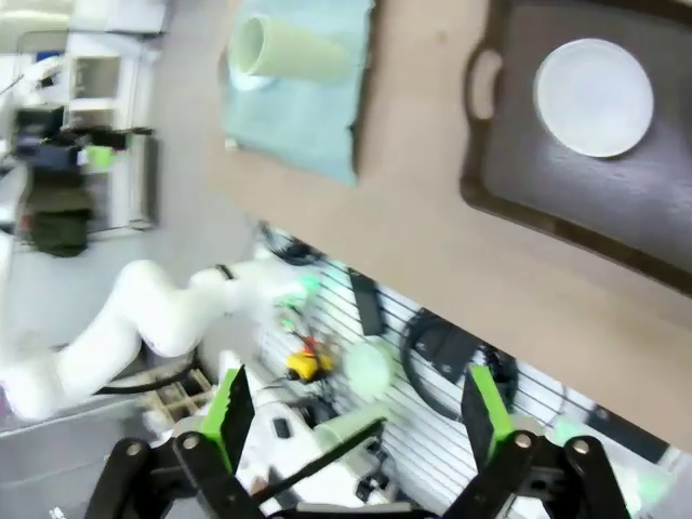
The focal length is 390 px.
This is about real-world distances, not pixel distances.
Q1. How far is pixel (x=91, y=410) from pixel (x=82, y=420)?
A1. They're about 0.170 m apart.

Q2. How far is pixel (x=265, y=118) from pixel (x=327, y=231)?
A2. They're about 0.247 m apart.

Q3. How far is pixel (x=173, y=208) from pixel (x=653, y=165)?
A3. They're about 3.518 m apart.

Q4. What's the depth of pixel (x=265, y=118) in this frame?
A4. I'd say 0.671 m.

Q5. If I'm looking through this camera, how far away is pixel (x=391, y=168)?
A5. Close to 0.527 m.

